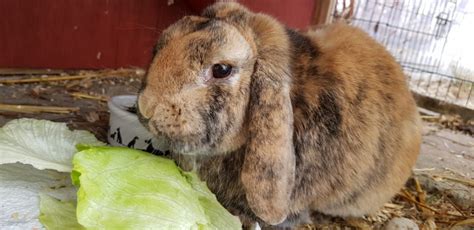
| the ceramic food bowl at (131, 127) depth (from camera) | 65 centimeters. |
